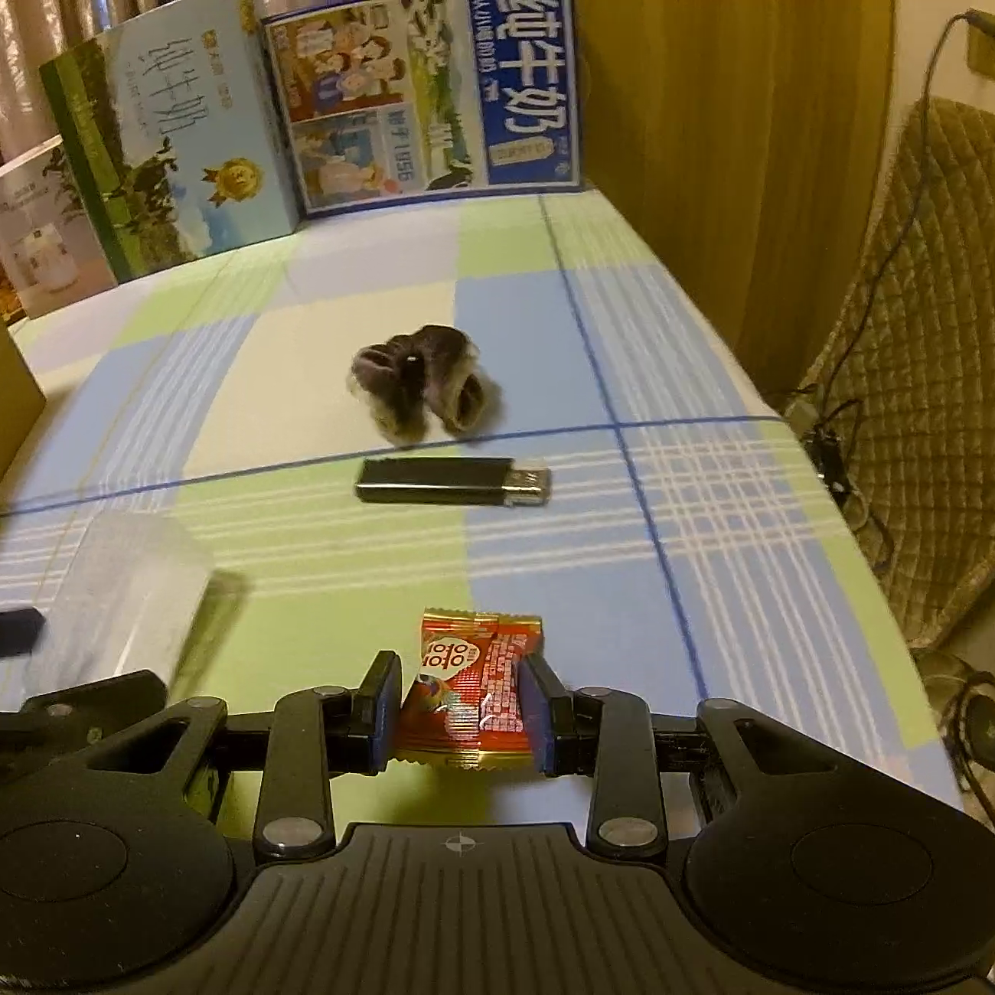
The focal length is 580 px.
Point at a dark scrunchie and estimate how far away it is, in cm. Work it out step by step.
Position in the image: (432, 364)
Endpoints: (370, 405), (475, 369)
Apparent size = sqrt((475 - 370)**2 + (405 - 369)**2) = 111 px
True size ~ 5.1 cm
Depth = focal length * true size / apparent size = 580 * 5.1 / 111 = 26.6 cm
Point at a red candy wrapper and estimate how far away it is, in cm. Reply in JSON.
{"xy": [458, 716], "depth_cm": 13.7}
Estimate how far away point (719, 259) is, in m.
0.65
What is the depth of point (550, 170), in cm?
47.0
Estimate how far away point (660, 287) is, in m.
0.35
